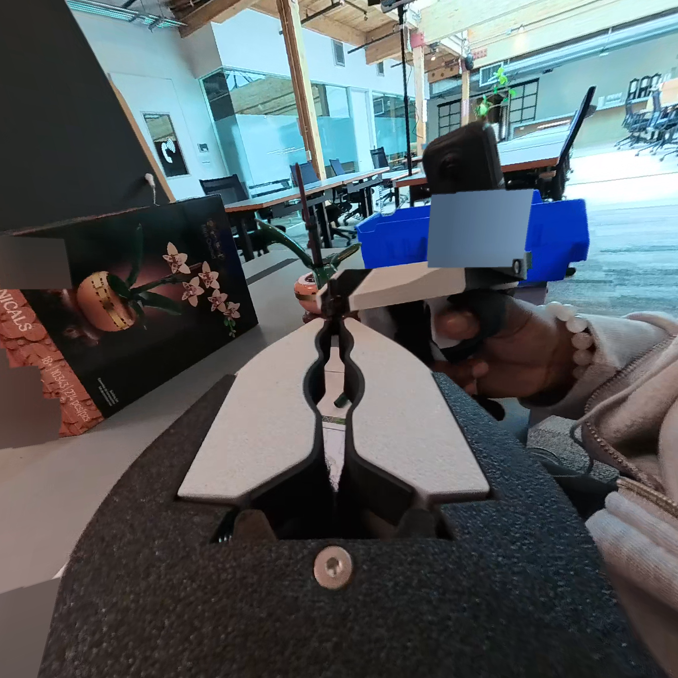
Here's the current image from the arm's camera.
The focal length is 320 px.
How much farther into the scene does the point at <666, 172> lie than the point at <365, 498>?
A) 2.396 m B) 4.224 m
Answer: B
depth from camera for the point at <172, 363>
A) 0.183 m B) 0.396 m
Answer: B
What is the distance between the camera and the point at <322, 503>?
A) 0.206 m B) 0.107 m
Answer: A
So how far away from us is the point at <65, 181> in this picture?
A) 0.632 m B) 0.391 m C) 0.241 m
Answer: B
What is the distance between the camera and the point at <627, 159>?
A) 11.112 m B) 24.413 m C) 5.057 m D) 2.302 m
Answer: C
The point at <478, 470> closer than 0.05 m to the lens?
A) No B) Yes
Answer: A
